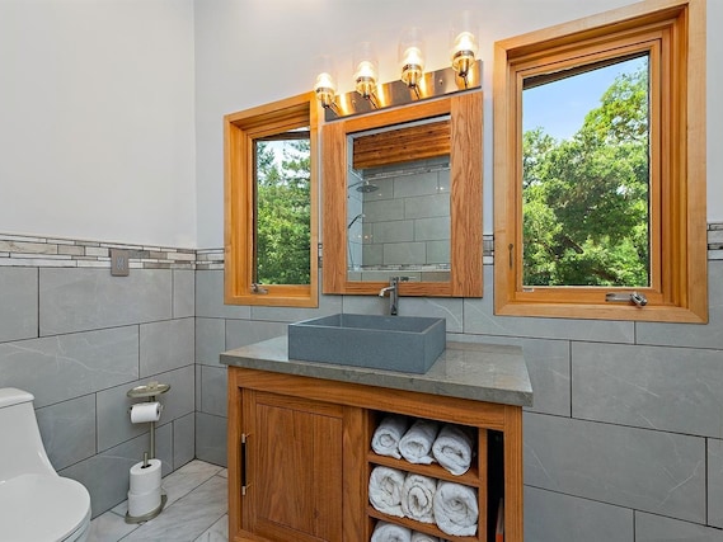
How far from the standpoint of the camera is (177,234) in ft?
6.58

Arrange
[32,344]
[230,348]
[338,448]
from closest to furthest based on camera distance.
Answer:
[338,448]
[32,344]
[230,348]

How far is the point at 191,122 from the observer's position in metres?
2.09

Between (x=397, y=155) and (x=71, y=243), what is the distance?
150 cm

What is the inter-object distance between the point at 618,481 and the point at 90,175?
249 centimetres

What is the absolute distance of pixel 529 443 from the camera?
139 centimetres

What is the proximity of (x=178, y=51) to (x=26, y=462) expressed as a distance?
211 cm

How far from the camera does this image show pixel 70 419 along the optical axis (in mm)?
1519

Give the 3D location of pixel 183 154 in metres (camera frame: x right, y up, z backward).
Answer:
(-1.04, 0.69, -2.05)

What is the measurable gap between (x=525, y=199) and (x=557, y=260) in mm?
286

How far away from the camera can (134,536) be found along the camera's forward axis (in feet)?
4.92

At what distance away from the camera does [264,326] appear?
192 cm

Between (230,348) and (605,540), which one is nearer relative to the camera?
(605,540)

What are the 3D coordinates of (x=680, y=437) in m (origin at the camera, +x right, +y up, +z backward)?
(1.09, -0.57, -1.19)

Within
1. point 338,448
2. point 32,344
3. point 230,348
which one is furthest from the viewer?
point 230,348

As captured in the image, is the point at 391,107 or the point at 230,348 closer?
the point at 391,107

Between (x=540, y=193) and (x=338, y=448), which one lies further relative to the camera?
(x=540, y=193)

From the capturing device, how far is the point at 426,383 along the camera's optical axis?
3.31 feet

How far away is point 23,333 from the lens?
1.38 metres

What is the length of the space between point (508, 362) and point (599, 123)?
1.02m

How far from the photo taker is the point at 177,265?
2014mm

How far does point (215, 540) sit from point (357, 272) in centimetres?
131

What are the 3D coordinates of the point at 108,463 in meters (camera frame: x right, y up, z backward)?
(-1.21, -0.92, -1.66)
